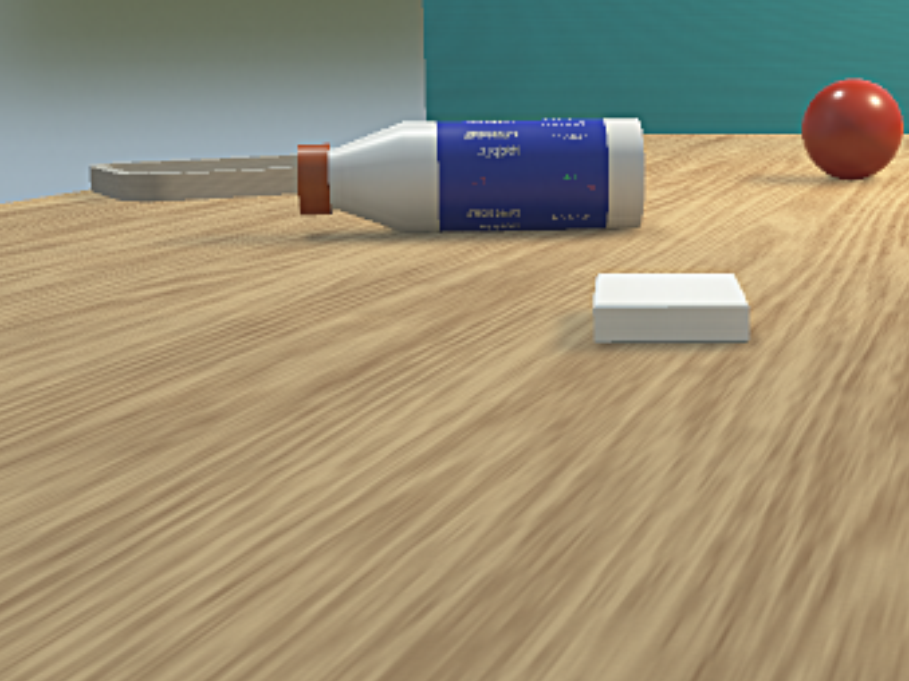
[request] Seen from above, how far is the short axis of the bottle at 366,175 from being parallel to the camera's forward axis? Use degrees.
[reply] 1
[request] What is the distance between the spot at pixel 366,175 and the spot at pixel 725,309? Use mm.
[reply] 285
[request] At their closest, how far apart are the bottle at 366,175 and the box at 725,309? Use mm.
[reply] 195
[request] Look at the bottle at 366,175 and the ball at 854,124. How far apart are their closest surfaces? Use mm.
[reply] 222
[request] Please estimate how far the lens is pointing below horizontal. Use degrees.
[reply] 10
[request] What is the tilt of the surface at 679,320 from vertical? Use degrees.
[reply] 2
